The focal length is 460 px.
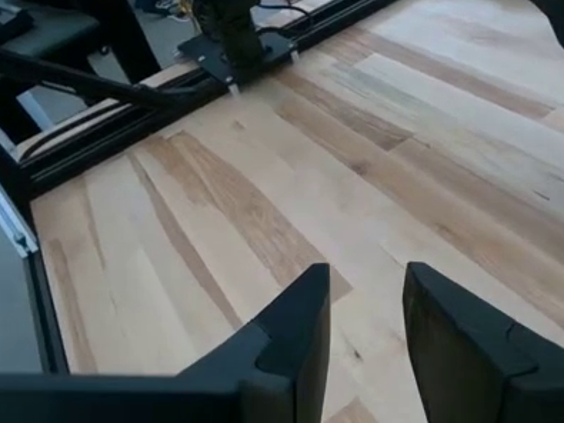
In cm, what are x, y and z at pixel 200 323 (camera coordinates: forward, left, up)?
(41.5, 7.0, -9.7)

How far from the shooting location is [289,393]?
0.056 meters

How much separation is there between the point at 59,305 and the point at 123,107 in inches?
13.16

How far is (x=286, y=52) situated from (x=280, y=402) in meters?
0.690

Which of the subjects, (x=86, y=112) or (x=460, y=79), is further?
(x=86, y=112)

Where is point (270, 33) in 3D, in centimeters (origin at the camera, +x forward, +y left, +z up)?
(73.5, 1.7, 28.1)

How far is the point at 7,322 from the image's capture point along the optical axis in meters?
0.490

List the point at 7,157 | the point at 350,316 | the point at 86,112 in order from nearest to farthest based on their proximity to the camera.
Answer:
the point at 350,316 → the point at 7,157 → the point at 86,112

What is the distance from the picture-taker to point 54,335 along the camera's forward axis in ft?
1.501

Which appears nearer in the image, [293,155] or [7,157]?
[293,155]

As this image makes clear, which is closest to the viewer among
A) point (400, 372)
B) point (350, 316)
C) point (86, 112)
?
point (400, 372)

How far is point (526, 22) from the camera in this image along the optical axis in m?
0.604

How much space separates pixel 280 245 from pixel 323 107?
0.754 ft

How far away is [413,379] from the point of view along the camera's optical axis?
321 mm

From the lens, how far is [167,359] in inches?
15.69

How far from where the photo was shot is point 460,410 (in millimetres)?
72

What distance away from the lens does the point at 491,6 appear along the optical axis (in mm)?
663

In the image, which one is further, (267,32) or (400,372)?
(267,32)

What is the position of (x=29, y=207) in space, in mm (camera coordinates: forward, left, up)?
(632, 325, 5)

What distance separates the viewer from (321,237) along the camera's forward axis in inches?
17.37

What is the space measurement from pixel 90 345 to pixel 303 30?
55.8 cm

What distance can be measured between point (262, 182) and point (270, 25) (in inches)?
14.93

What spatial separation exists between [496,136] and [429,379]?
1.452 feet
